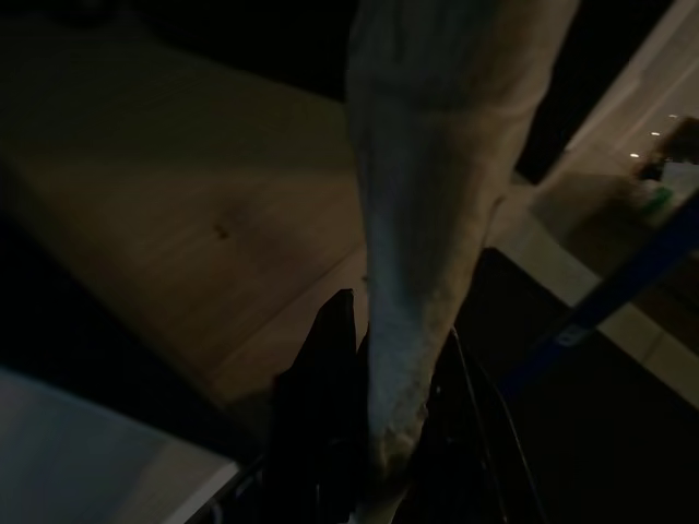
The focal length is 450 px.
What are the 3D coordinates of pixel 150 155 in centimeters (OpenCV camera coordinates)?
(-41.1, -21.4, 89.8)

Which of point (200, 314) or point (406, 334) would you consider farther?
point (200, 314)

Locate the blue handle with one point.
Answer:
(612, 290)

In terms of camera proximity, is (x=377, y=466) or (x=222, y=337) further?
(x=222, y=337)

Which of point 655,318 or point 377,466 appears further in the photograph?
point 655,318

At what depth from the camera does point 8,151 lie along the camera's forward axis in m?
0.855

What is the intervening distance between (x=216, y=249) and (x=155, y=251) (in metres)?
0.111

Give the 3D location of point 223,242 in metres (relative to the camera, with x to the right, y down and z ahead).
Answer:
(-0.248, -0.035, 0.851)

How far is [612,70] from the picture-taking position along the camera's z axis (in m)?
0.823

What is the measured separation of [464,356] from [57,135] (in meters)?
1.048

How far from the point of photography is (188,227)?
0.852 meters

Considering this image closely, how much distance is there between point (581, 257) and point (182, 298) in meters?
0.788

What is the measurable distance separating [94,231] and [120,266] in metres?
0.085

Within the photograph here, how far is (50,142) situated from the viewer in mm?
876

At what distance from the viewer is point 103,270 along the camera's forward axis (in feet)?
2.657

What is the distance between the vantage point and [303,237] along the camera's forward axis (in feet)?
2.847

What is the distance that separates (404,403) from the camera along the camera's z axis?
64 mm

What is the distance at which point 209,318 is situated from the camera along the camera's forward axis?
81.3 cm
